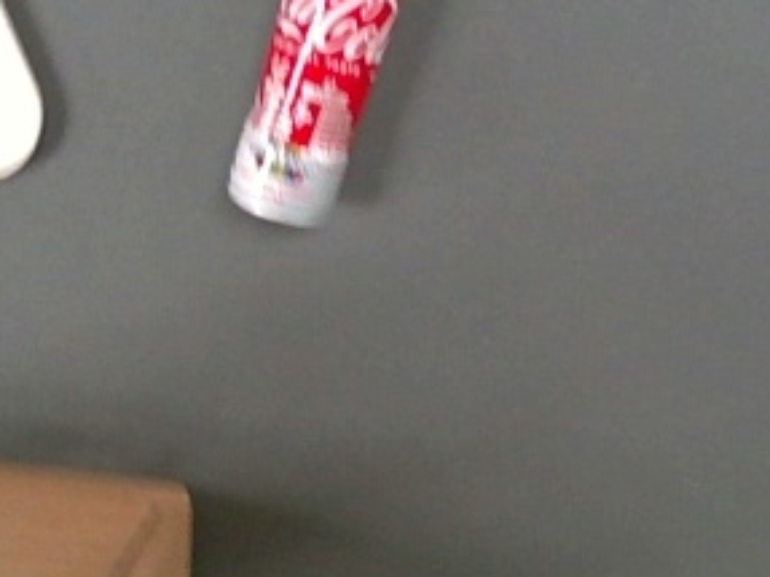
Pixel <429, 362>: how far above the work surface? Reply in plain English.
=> Its height is 0.0 cm.
